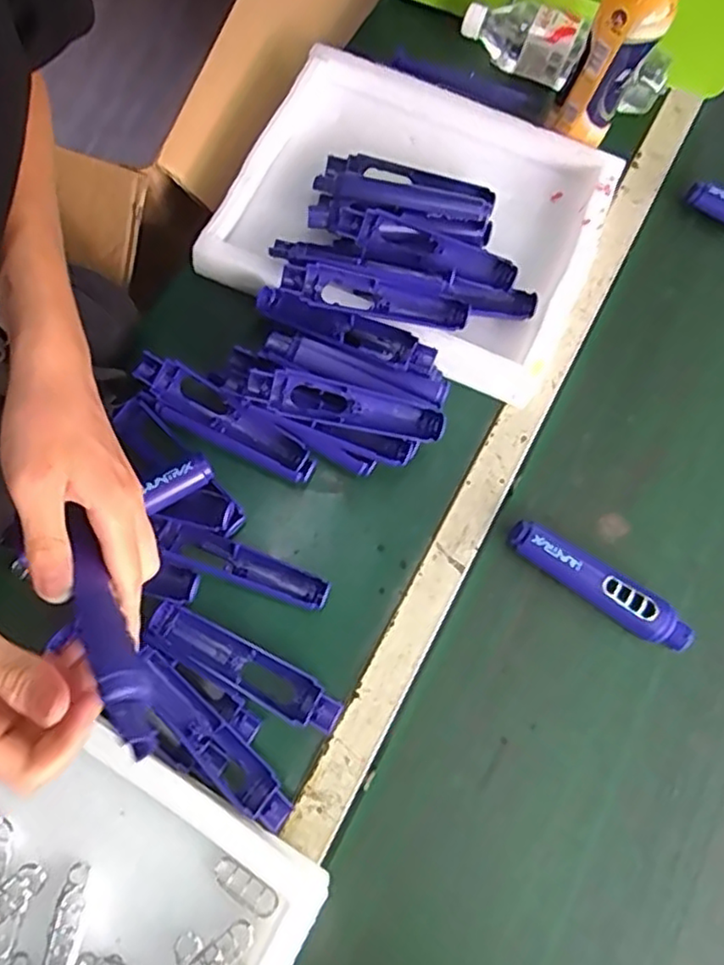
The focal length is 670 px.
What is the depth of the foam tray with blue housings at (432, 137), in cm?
68.2
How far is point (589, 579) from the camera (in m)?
0.57
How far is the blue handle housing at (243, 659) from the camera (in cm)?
56.4
